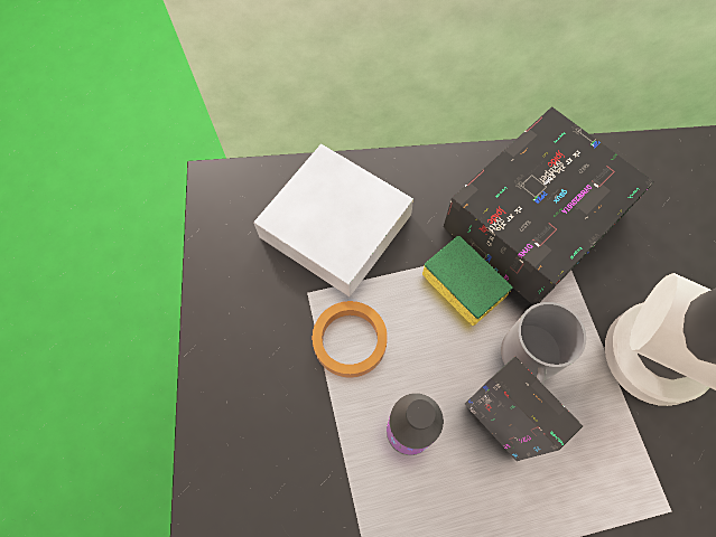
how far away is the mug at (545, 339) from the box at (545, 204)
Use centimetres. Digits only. 18.6
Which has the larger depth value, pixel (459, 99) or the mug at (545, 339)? pixel (459, 99)
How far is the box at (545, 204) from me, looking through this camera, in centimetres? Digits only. 77.0
